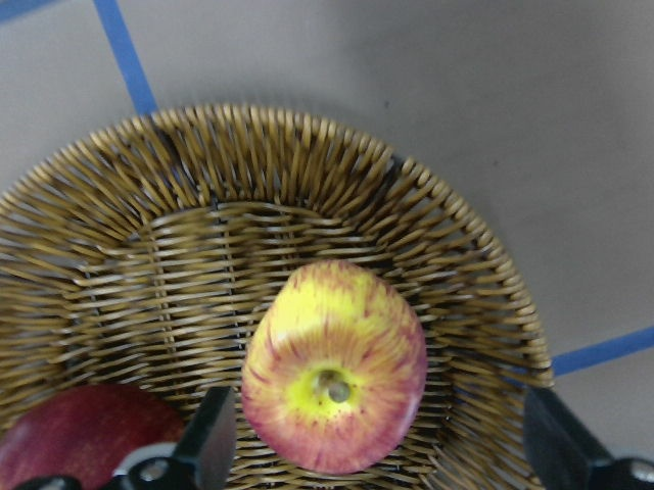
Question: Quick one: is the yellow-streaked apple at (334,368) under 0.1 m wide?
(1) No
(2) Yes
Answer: 2

